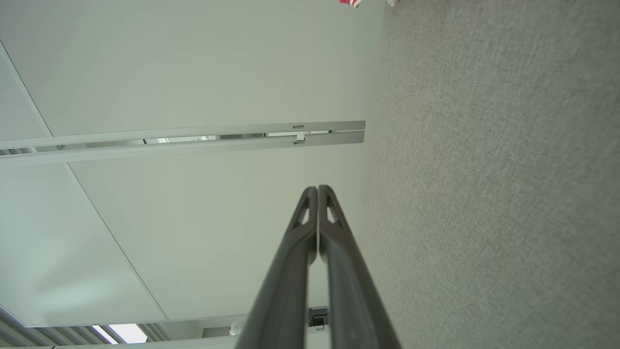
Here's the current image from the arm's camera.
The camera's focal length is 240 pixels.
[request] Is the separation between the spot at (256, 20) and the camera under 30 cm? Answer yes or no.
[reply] No
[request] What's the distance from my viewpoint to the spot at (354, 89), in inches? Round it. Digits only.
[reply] 28
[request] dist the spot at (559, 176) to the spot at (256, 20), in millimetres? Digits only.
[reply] 684
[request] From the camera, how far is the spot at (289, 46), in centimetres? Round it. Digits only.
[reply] 64
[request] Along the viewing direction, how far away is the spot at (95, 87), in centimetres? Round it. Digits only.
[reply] 67
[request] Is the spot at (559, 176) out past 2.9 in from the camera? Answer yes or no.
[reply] Yes
